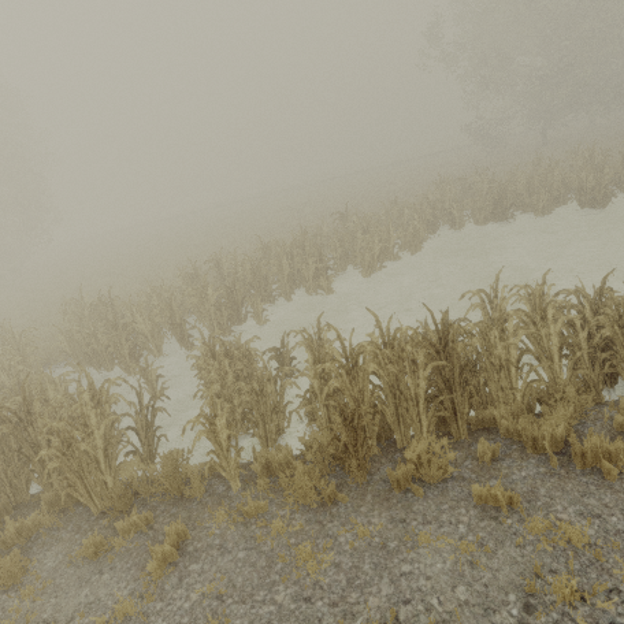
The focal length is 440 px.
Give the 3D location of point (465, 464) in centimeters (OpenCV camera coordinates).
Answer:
(200, 200, 577)

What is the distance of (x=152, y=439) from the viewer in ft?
25.2

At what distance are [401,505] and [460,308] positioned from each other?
8.16m

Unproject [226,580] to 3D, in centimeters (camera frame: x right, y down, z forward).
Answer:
(-98, 306, 478)

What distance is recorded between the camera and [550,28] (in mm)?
27735

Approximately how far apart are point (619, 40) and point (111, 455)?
32.2 meters

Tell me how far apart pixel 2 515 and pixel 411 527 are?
252 inches

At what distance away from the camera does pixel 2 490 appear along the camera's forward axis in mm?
6887

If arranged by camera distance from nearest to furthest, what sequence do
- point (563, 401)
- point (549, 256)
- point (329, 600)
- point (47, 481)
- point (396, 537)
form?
point (329, 600) → point (396, 537) → point (563, 401) → point (47, 481) → point (549, 256)

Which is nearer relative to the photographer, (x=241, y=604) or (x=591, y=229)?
(x=241, y=604)

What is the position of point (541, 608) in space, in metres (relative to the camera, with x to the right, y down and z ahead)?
(2.03, 2.65, 3.91)

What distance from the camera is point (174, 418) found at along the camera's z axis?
961 cm

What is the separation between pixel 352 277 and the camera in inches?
661

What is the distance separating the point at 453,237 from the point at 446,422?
14.0m

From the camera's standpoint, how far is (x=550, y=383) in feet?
21.9

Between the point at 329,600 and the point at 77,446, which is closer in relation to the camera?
the point at 329,600

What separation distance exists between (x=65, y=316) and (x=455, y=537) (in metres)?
12.6

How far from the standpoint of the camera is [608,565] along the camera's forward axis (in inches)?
165

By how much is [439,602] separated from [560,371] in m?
4.05

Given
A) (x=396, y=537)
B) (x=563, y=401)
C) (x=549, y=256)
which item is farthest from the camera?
(x=549, y=256)

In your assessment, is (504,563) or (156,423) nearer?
(504,563)

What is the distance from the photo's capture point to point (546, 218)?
57.2 ft
